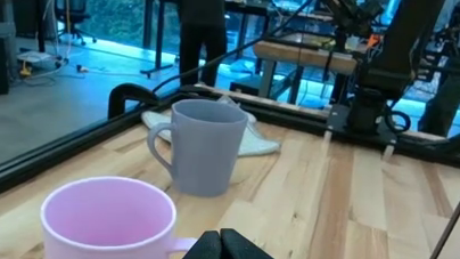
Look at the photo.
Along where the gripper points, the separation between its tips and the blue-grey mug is 30.0 cm.
